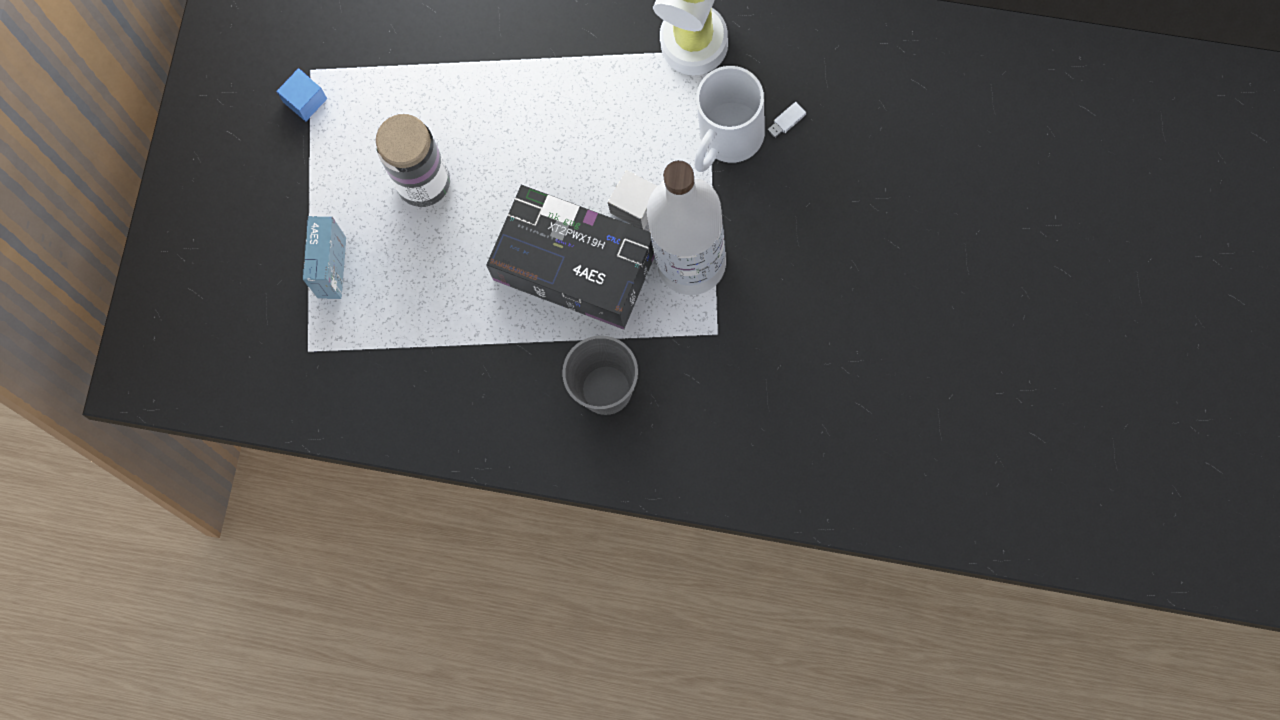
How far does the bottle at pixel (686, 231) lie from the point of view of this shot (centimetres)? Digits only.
226

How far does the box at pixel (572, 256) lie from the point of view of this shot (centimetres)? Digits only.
241

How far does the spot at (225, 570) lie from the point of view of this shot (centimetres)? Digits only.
329

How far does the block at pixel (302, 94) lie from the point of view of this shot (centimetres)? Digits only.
251

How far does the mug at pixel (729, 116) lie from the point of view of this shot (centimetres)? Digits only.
250

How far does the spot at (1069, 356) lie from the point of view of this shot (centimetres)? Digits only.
242

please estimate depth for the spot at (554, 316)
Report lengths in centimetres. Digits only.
246

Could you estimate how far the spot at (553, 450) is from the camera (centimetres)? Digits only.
243

